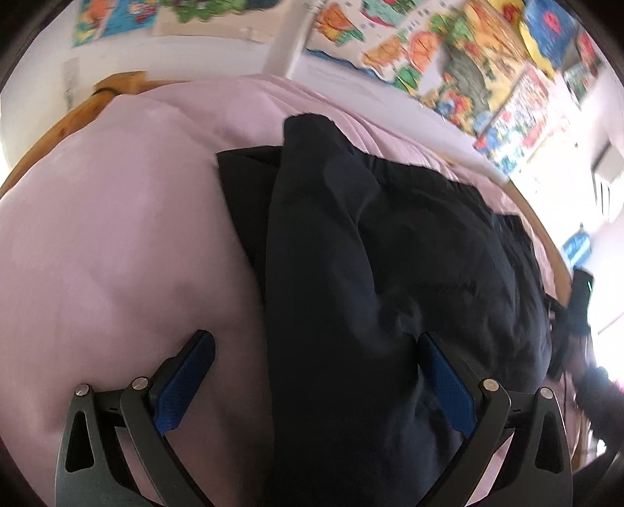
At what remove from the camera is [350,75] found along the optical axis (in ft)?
1.368

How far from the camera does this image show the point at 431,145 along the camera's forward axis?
56.4 centimetres

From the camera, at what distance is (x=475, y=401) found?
0.178ft

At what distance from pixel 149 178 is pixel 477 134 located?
76.7 centimetres

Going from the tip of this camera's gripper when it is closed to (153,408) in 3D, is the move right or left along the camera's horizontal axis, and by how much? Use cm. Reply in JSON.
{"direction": "left", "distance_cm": 5.1}

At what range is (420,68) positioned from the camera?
0.386 meters

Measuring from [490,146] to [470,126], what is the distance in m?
0.112

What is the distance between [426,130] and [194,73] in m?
0.579

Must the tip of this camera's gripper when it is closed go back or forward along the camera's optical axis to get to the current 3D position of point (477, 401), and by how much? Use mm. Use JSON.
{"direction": "back", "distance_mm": 76}

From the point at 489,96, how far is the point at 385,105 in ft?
1.025

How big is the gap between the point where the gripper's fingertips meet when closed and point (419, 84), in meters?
0.601

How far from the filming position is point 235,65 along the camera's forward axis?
327mm

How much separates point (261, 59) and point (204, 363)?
487 mm

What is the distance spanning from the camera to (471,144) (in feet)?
1.767

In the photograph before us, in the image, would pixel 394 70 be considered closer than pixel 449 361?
No

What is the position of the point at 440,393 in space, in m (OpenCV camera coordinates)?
(0.051, 0.054, 0.078)

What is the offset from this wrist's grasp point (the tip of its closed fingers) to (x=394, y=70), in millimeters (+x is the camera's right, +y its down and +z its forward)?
(182, -469, 266)

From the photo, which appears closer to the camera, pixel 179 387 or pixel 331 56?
pixel 179 387

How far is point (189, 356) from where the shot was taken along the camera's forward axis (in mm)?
81

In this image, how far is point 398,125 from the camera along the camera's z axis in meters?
0.523

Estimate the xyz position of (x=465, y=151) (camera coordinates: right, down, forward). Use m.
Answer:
(0.452, -0.329, 0.563)

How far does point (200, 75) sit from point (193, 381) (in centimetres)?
51.8

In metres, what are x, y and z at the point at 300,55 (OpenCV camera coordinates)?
(-0.029, -0.438, 0.372)

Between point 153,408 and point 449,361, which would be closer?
point 153,408

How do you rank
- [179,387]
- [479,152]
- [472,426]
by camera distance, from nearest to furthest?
[472,426] → [179,387] → [479,152]

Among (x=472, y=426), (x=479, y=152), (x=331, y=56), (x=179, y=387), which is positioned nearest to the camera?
(x=472, y=426)

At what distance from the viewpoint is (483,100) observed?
415 mm
